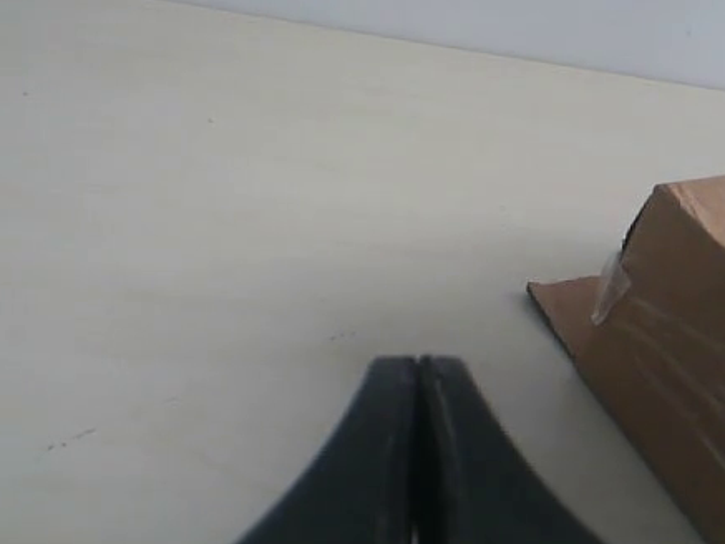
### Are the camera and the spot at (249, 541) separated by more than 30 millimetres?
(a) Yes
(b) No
(a)

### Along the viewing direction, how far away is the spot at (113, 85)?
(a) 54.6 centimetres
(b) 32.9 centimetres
(a)

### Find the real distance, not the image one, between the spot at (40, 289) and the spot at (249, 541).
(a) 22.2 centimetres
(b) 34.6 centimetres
(b)

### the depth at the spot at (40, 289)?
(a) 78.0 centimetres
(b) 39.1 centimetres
(b)

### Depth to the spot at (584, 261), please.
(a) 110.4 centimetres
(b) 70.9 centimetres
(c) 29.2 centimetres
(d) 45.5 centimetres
(d)

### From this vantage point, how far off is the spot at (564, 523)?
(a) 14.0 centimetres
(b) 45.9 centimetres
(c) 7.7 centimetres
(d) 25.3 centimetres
(c)

